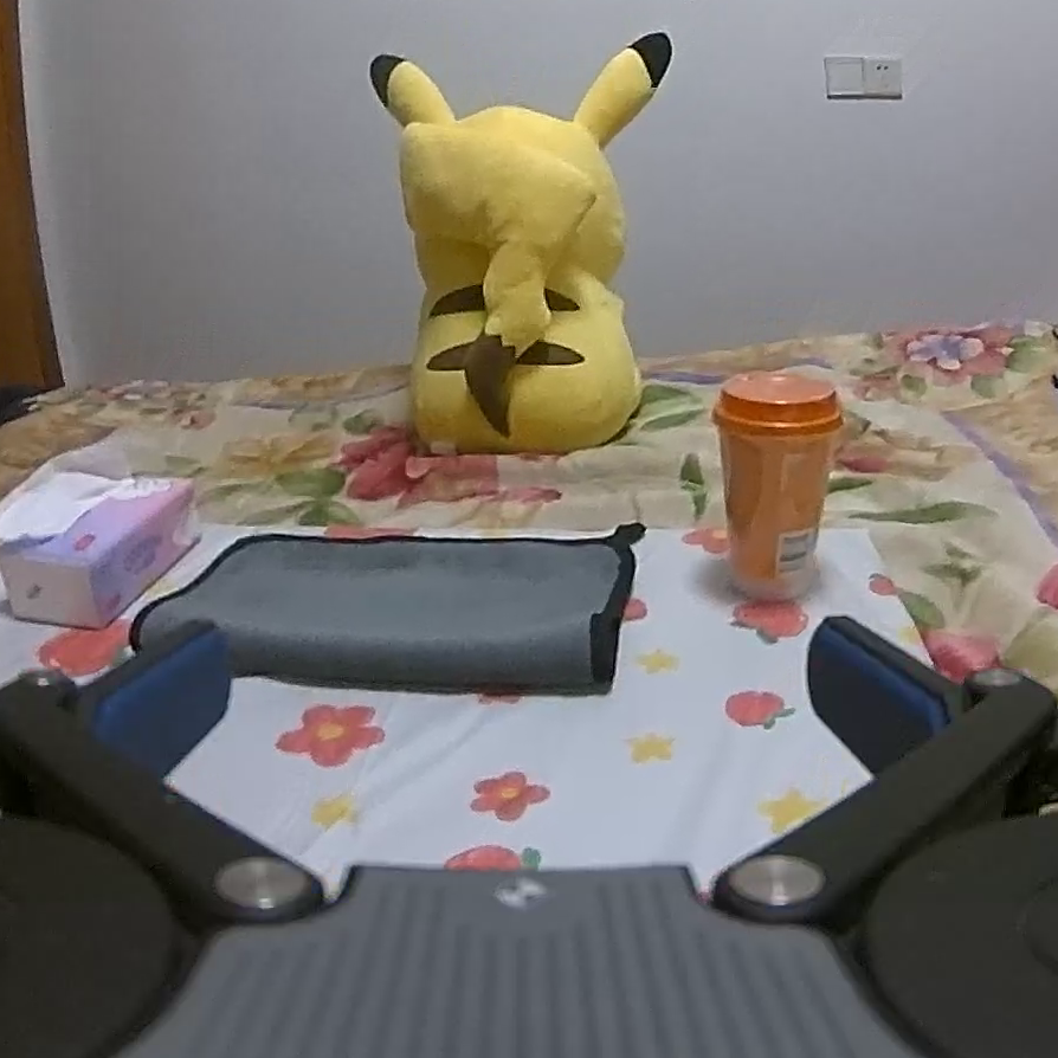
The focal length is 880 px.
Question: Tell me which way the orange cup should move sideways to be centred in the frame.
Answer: left

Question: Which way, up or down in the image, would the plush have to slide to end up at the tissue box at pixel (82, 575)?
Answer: down

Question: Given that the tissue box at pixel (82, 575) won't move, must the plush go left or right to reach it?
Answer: left

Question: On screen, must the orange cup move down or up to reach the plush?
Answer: up

